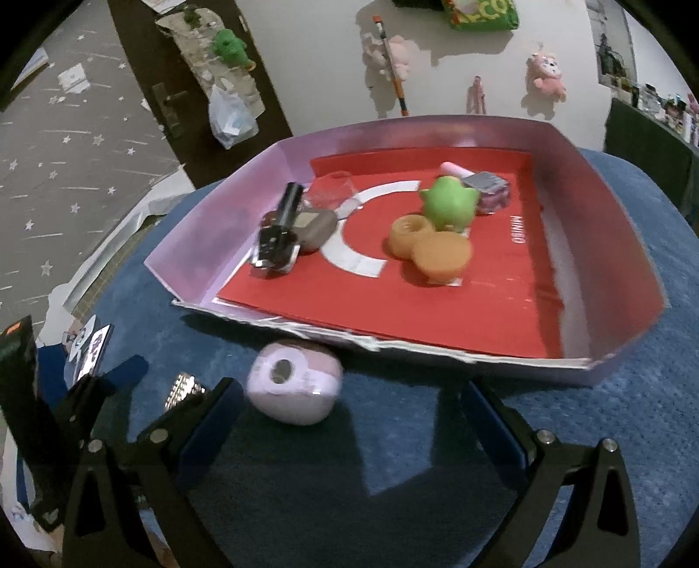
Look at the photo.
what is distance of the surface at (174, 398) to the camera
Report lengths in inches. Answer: It's about 5.6 inches away.
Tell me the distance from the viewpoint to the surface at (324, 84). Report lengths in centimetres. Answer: Its depth is about 105.5 centimetres.
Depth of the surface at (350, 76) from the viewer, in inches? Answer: Close to 39.1 inches.
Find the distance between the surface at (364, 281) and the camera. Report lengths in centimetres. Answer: 18.2 centimetres from the camera.
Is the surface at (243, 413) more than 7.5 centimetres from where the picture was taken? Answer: yes
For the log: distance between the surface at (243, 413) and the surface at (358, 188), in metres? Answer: Around 0.241 metres, point to point.
